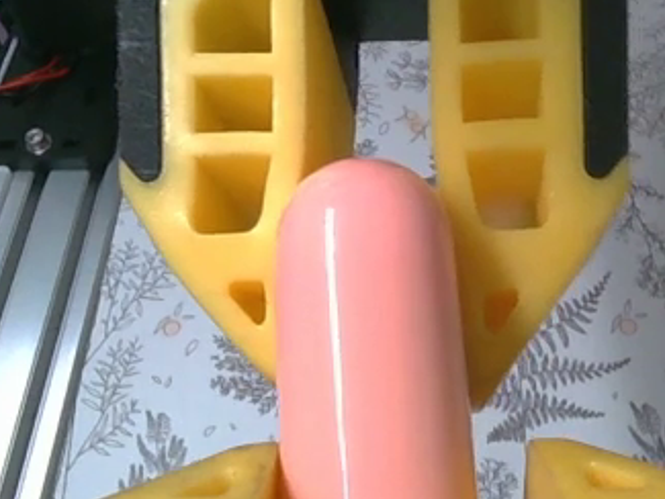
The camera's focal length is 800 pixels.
Taking 21 inches as the threshold, is the spot at pixel 66,244 beyond it from the camera?
(a) Yes
(b) No
(b)
Pick the nearer of the spot at pixel 320,266 and the spot at pixel 226,420.
(a) the spot at pixel 226,420
(b) the spot at pixel 320,266
(b)
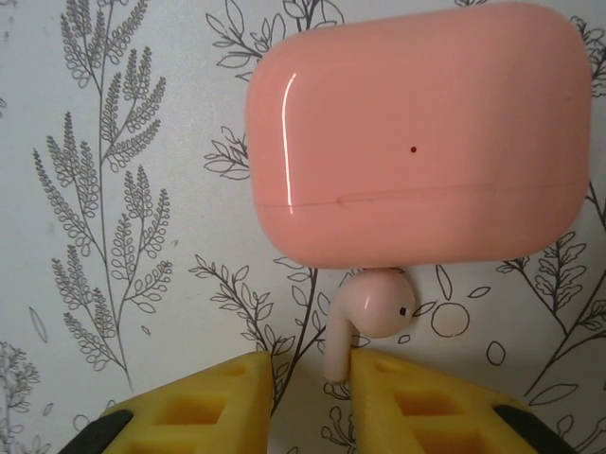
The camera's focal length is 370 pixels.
Taking 4 inches as the threshold, is the spot at pixel 273,154 beyond it from the camera?
(a) No
(b) Yes
(a)
